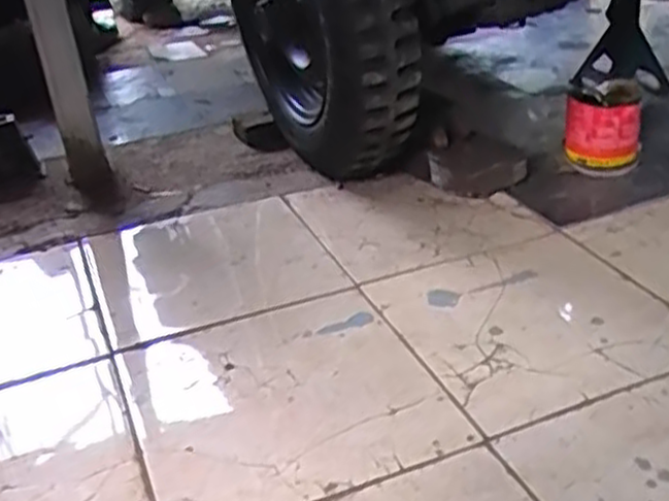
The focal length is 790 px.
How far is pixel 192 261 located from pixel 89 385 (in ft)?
1.16

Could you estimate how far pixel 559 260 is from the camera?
4.353 feet

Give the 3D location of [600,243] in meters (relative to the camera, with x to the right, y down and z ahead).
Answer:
(0.458, -0.012, 1.361)

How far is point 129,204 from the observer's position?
5.210ft

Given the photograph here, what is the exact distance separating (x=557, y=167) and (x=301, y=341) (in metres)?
0.71

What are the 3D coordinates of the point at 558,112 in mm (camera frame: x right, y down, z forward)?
(524, -322, 1850)

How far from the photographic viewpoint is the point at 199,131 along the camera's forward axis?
1.94 m

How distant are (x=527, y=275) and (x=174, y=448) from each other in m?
0.63

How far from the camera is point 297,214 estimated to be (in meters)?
1.59

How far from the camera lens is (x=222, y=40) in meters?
2.54

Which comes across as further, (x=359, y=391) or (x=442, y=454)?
(x=359, y=391)

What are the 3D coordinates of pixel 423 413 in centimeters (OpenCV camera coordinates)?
(11.6, 21.5, 104.0)

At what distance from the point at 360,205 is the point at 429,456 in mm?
702

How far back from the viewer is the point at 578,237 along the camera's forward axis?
4.587 feet

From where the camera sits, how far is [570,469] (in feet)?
3.10

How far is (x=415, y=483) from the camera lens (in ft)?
3.11

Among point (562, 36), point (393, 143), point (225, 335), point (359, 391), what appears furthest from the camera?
point (562, 36)

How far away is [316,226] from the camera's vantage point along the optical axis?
5.044 ft

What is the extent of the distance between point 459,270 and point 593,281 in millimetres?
216

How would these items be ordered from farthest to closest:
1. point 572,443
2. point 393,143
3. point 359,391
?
point 393,143, point 359,391, point 572,443

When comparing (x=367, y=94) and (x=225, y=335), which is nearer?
(x=225, y=335)

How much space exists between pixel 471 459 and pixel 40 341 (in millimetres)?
684

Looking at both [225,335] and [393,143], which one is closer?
[225,335]
